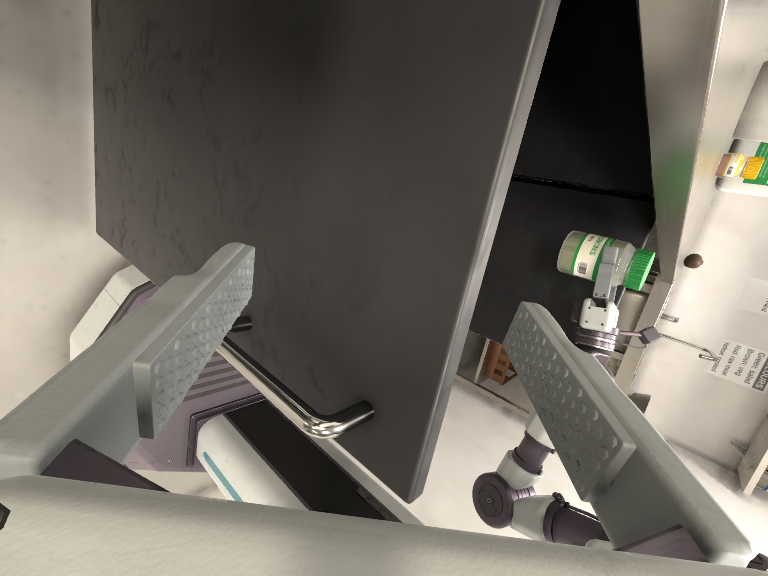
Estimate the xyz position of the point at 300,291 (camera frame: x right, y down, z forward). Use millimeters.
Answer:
(-67, 3, 293)

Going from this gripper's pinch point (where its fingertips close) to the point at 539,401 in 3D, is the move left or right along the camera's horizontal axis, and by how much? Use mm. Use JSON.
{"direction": "right", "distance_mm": 50}

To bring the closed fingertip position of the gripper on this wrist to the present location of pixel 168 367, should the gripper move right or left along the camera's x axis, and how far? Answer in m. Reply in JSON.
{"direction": "left", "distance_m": 0.049}

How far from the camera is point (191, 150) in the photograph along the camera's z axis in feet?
1.30

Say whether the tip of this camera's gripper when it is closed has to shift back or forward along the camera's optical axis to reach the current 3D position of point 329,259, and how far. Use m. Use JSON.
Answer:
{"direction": "forward", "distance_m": 0.121}

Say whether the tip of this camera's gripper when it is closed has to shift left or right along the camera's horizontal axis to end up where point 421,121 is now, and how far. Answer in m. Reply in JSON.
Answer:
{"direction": "right", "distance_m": 0.020}

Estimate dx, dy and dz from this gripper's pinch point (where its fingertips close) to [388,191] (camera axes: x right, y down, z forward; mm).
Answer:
(1, -64, 80)

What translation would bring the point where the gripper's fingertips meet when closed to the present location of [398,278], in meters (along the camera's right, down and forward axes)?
(0.008, -0.010, 0.081)

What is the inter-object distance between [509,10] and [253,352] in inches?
12.54

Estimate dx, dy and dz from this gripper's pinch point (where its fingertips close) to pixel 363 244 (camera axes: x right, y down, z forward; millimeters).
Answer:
(-15, -33, 97)

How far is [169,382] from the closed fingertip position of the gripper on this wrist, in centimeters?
8.2

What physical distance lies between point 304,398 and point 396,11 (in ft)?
0.91

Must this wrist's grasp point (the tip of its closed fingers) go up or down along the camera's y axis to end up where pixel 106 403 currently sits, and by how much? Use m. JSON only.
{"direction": "down", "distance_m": 0.017}

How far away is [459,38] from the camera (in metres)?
0.19

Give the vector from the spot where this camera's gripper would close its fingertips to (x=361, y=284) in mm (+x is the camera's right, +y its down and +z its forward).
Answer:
(-17, -7, 102)

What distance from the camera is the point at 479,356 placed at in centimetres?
264.3

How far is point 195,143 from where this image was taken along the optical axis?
0.39m

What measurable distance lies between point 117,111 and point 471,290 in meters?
0.62

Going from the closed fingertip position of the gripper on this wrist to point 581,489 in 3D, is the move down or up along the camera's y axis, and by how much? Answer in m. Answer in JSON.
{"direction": "down", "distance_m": 0.048}

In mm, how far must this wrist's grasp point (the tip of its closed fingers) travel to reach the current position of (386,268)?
88
